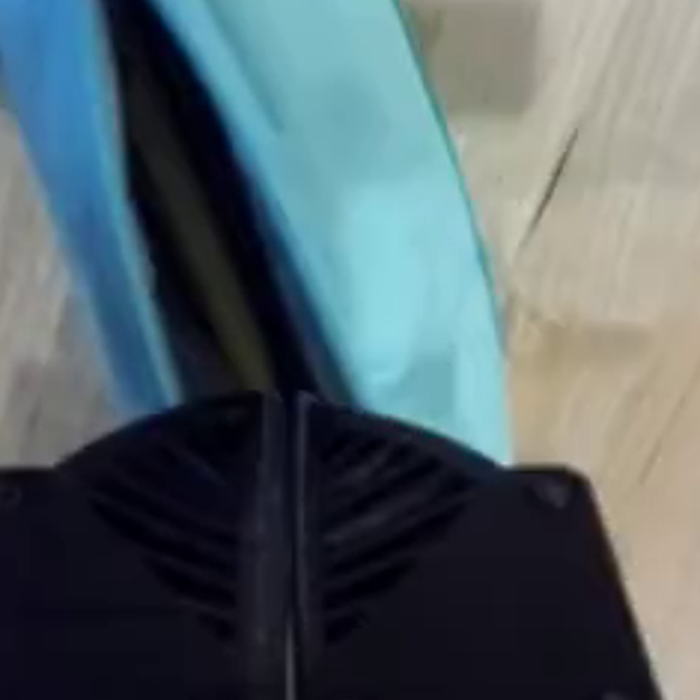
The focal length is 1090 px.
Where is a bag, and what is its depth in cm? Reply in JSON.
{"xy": [227, 114], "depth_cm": 19.2}
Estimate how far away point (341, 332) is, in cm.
21.7
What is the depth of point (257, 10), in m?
0.189
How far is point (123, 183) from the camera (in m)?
0.191
